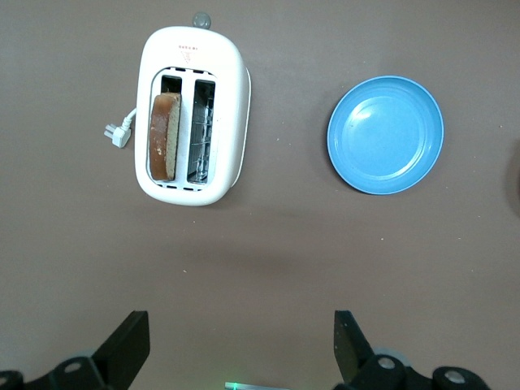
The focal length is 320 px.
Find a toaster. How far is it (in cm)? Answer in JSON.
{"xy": [193, 65], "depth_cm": 38.0}
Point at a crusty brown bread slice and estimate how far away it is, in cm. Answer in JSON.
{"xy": [166, 103], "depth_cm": 34.8}
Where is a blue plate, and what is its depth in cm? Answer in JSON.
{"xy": [385, 136], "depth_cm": 54.6}
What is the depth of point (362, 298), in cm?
61.4
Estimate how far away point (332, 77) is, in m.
0.535
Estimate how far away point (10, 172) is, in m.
0.567
